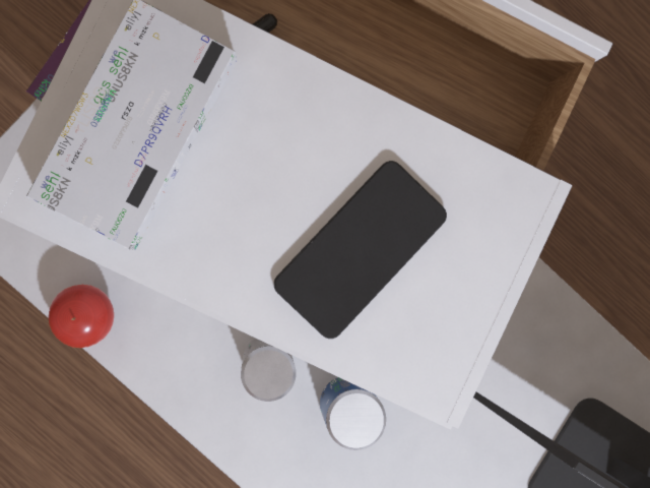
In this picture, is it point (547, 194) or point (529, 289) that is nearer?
point (547, 194)

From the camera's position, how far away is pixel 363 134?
0.667 metres

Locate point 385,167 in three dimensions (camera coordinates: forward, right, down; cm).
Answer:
(66.0, 5.2, -6.5)

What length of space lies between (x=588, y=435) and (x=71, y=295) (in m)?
0.715

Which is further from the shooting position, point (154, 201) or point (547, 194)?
point (547, 194)

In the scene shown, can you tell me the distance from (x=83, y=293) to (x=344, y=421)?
1.177 feet

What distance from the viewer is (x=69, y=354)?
66.23 inches

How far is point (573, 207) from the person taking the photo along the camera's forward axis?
5.836 feet

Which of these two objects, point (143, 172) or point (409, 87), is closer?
point (143, 172)

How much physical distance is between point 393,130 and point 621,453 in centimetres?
66.1

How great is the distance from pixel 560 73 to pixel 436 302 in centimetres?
27.7

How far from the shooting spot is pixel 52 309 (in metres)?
0.959

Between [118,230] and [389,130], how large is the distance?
24.2 centimetres

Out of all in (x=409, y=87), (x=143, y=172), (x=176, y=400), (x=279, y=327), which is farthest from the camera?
(x=176, y=400)

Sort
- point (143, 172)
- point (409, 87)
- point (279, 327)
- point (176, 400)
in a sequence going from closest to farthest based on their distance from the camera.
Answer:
point (143, 172) → point (279, 327) → point (409, 87) → point (176, 400)

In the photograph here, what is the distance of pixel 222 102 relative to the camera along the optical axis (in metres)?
0.657

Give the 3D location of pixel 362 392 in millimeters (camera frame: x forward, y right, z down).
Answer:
(942, 45, 181)

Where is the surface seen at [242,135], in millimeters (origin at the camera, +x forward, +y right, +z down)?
(658, -70, -92)

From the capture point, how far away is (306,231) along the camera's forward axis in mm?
662

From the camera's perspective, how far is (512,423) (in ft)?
2.578

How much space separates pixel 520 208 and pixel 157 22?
343 millimetres

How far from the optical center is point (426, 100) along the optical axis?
2.606ft

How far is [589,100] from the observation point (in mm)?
1783
